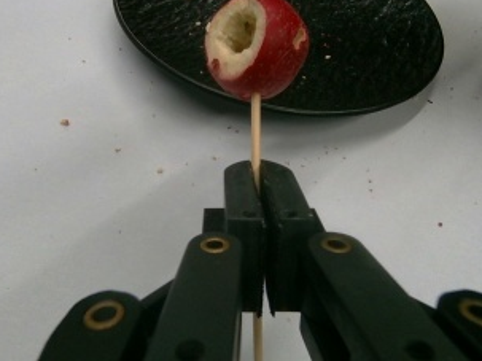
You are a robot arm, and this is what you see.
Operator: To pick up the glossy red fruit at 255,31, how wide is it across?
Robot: 2.7 centimeters, roughly.
